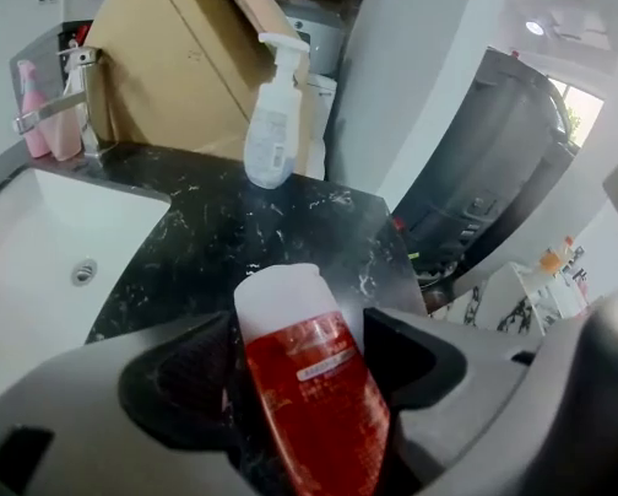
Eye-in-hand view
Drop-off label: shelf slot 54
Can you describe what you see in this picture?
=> A gripper holds a red bottle with a white cap over a dark counter beside a white sink, with a faucet, a white pump bottle, pink spray bottles and a large piece of cardboard nearby.
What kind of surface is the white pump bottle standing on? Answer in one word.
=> Countertop
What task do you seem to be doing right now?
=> I seem to be picking up or placing a red bottle with a white cap at the counter.
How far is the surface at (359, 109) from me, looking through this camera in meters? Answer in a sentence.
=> It's about 0.77 meters away.
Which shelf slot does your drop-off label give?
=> The label gives shelf slot 54.
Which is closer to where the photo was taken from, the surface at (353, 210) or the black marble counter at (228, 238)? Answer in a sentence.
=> Pretty sure it's the black marble counter at (228, 238).
